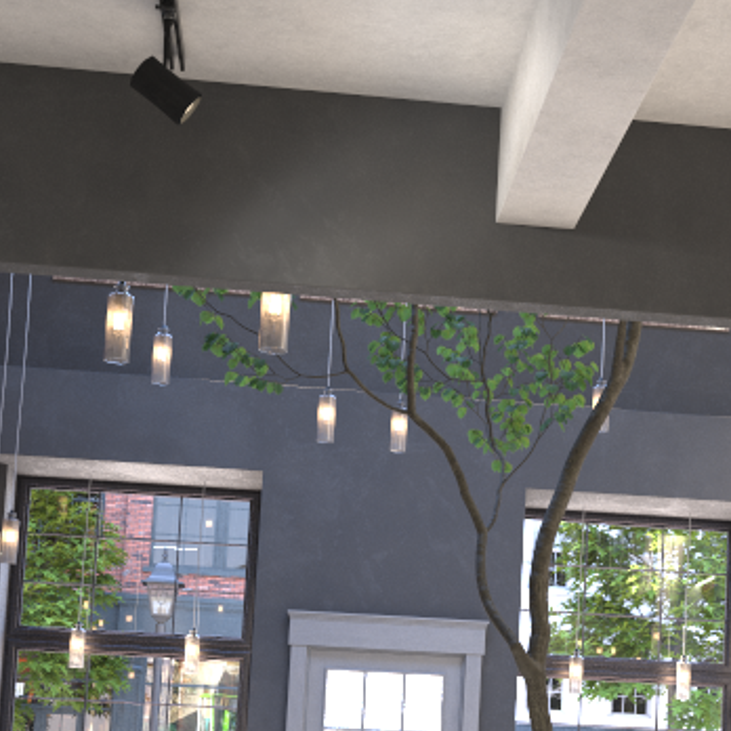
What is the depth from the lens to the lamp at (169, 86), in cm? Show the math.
Edge pixels: (139, 65), (192, 113)
Actual size across the line of sight: about 15.9 cm
Apparent size = sqrt((192 - 139)^2 + (113 - 65)^2) = 72 px
Focal length: about 1860 px
Depth = focal length * actual size / apparent size = 1860 * 15.9 / 72 = 410.8 cm
